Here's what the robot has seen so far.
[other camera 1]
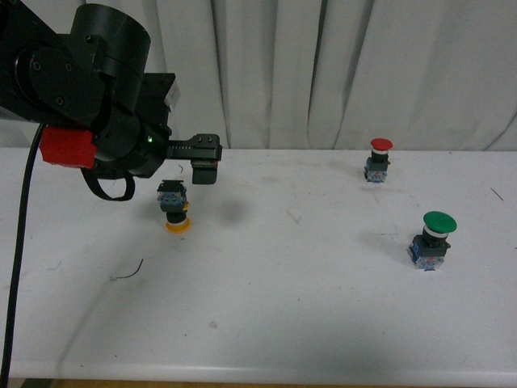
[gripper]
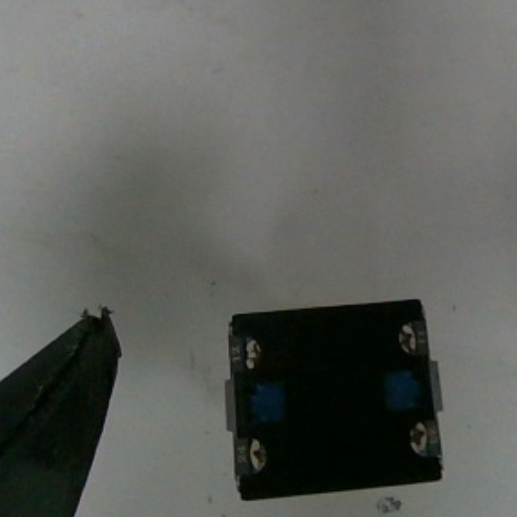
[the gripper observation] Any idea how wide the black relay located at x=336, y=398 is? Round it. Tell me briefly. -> 3 centimetres wide.
